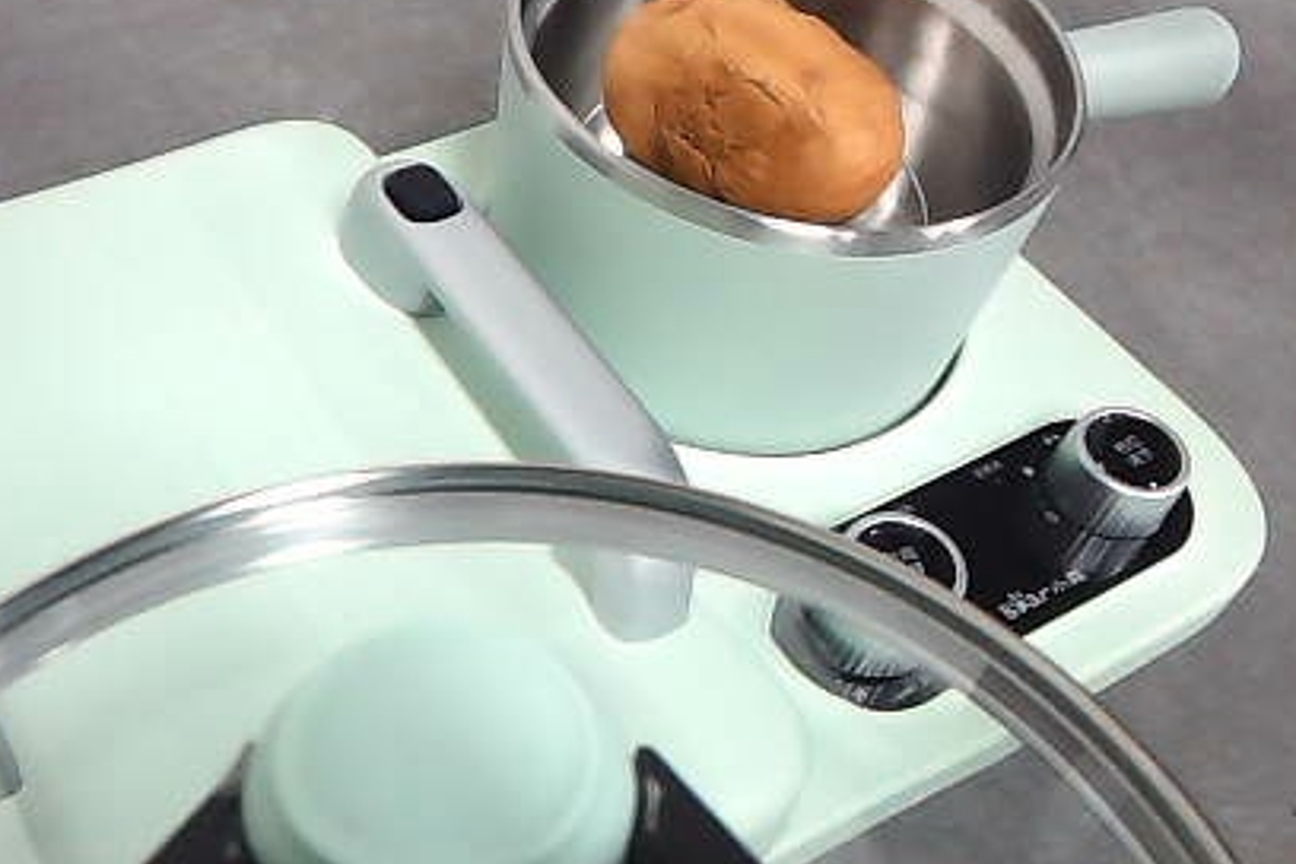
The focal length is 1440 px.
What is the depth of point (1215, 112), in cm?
62.5
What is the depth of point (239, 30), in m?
0.605
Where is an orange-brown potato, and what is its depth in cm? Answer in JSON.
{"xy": [754, 100], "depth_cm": 38.1}
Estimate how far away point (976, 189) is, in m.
0.408
